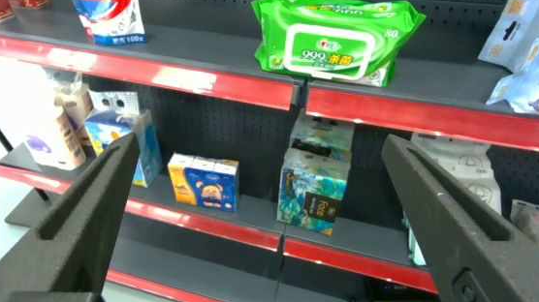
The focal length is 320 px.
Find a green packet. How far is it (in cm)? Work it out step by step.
Position in the image: (334, 38)
Opposite edges: (262, 30), (403, 44)
Size in pixels = √((403 − 262)² + (44 − 30)²) = 142 px
Actual size ≈ 18.9 cm
Distance from the camera = focal length × actual size ÷ size in pixels = 320 × 18.9 ÷ 142 = 42.6 cm
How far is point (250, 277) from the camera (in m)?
1.007
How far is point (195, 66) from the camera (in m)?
0.504
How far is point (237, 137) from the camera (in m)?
0.925
